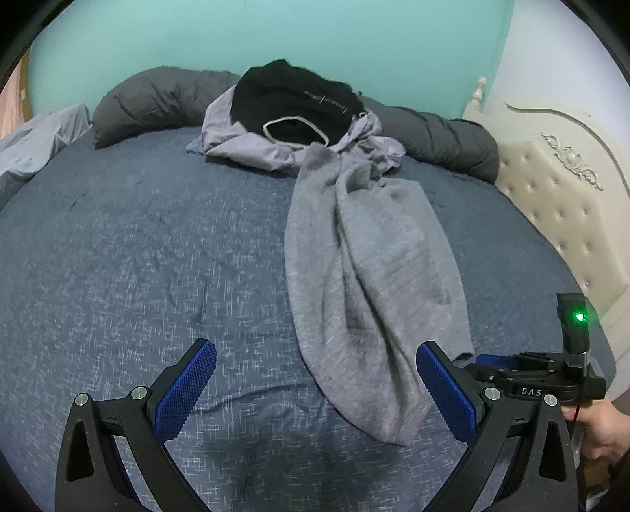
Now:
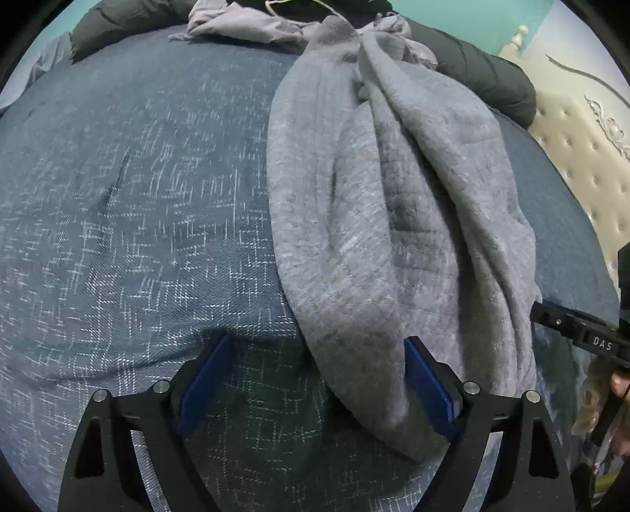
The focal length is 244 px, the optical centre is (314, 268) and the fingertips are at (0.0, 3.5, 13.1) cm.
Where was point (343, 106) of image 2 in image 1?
[327, 242]
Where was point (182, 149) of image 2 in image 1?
[238, 285]
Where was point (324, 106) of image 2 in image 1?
[315, 244]
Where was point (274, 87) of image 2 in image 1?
[282, 227]
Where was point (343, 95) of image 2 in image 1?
[327, 230]
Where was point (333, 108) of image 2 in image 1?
[321, 244]
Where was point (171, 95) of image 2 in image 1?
[214, 233]
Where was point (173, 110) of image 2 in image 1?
[222, 251]
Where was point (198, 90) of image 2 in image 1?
[231, 229]
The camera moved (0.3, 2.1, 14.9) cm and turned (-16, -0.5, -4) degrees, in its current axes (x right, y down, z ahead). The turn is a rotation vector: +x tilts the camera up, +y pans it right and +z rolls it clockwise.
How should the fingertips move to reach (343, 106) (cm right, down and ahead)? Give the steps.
In image 1: (327, 242)
Lens distortion: too large to triangulate
Estimated depth ~ 20.0 cm
Right of the camera ~ 2.8 cm
Down from the camera ~ -15.9 cm
From the fingertips = (right, down, depth) - fingertips = (2.8, -15.9, 20.0) - (0.0, 3.5, 13.1) = (2.8, -19.4, 6.9) cm
Between the fingers? no
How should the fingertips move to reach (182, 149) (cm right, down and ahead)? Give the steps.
In image 1: (238, 285)
Lens distortion: too large to triangulate
Estimated depth ~ 14.3 cm
Right of the camera ~ -9.6 cm
Down from the camera ~ -8.7 cm
From the fingertips = (right, down, depth) - fingertips = (-9.6, -8.7, 14.3) - (0.0, 3.5, 13.1) = (-9.6, -12.2, 1.2) cm
Between the fingers? no
